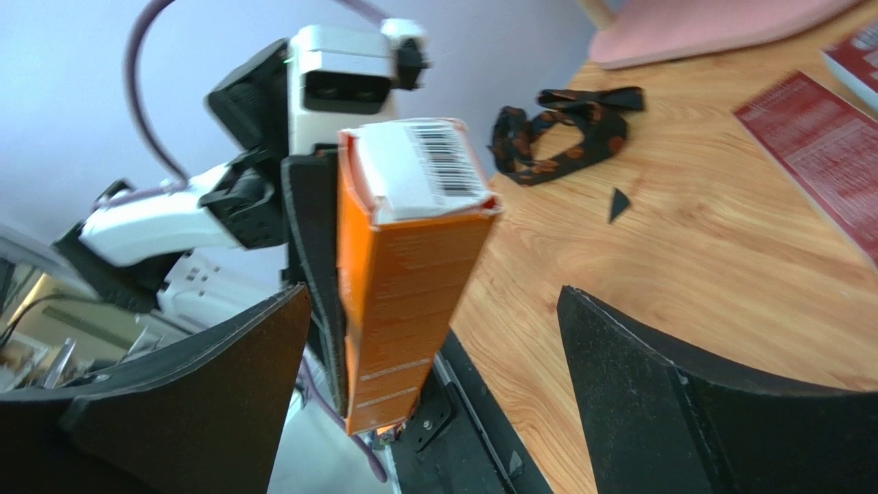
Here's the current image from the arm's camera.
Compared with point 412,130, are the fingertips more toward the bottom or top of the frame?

bottom

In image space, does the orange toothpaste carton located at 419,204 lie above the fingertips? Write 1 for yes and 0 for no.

1

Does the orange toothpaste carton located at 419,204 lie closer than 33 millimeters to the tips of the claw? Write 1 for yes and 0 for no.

0

